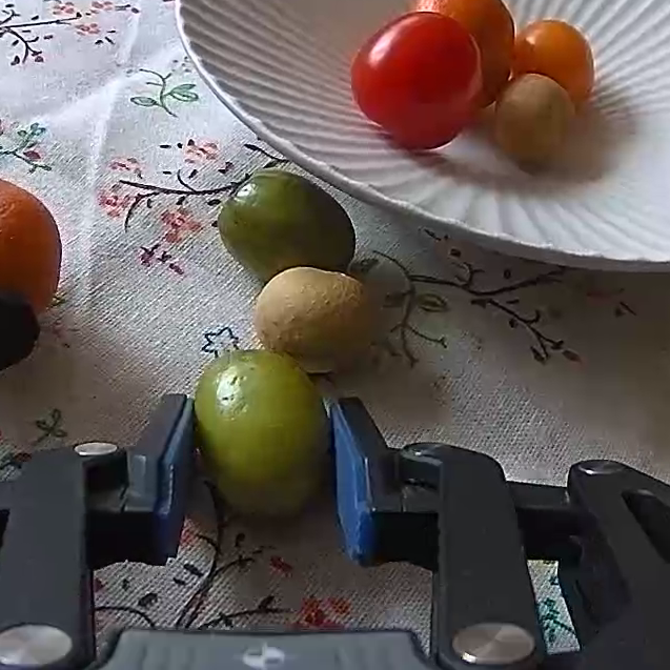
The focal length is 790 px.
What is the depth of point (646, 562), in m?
0.06
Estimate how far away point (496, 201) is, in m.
0.20
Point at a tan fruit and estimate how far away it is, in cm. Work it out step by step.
Location: (311, 317)
Edge pixels: (252, 320), (377, 320)
Size in pixels = 377 - 252 = 125 px
Real size ≈ 2.7 cm
Distance from the camera = focal length · real size / size in pixels = 790 · 2.7 / 125 = 17.1 cm
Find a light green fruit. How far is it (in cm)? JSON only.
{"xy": [259, 430], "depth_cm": 12.9}
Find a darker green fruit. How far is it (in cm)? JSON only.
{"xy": [285, 222], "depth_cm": 18.2}
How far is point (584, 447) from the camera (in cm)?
16.1
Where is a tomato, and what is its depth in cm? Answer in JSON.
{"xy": [417, 80], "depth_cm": 20.0}
